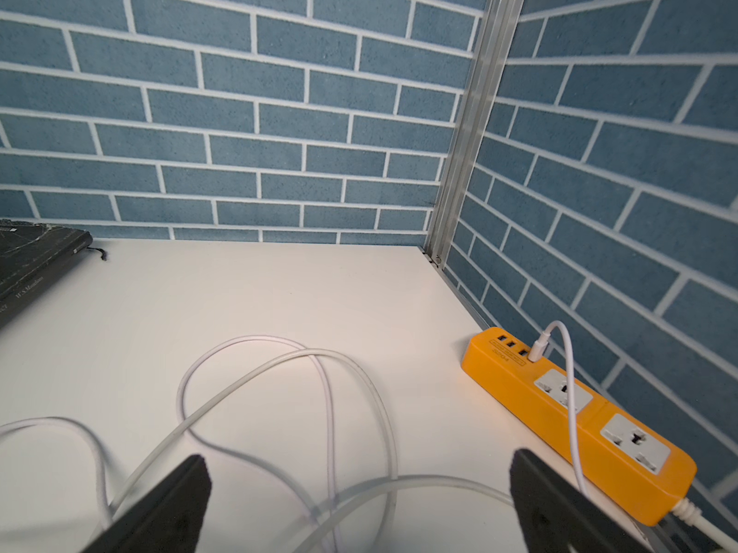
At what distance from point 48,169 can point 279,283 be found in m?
0.320

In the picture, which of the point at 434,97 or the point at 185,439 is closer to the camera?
the point at 185,439

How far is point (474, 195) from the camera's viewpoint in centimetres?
50.2

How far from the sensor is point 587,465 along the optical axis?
23.0cm

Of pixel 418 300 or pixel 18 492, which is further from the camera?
pixel 418 300

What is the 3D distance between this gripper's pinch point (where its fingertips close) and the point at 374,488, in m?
0.129

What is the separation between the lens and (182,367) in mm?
251

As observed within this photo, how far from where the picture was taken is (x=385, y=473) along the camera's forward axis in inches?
8.36

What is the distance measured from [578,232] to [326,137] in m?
0.319

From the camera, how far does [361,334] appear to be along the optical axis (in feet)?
1.069

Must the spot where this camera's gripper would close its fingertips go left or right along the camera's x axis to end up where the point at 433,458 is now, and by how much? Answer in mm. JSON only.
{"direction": "right", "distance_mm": 52}

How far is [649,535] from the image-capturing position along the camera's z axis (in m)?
0.209

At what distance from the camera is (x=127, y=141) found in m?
0.372

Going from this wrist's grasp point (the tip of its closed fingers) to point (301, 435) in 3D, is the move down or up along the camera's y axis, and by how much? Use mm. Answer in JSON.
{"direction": "down", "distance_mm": 57}

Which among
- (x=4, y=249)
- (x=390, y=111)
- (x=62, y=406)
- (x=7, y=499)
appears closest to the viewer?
(x=7, y=499)

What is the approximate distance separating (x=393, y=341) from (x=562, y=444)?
0.515 feet

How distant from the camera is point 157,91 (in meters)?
0.356

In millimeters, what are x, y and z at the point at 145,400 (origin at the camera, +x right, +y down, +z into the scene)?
(-169, 87, 220)

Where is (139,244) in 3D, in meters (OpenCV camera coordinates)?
(-0.303, -0.039, 0.391)

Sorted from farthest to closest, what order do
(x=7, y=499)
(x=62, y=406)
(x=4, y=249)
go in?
(x=4, y=249) > (x=62, y=406) > (x=7, y=499)

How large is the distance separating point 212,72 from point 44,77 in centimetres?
17.9

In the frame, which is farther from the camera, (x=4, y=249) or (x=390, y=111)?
(x=390, y=111)

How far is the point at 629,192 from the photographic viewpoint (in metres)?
0.301

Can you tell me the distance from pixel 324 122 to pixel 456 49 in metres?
0.184

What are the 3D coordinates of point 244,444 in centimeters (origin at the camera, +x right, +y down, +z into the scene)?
(-8.7, 11.0, 20.9)

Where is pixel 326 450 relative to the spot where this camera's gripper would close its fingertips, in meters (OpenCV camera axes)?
(-0.025, 0.064, 0.124)

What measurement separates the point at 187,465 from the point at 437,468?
0.187 meters
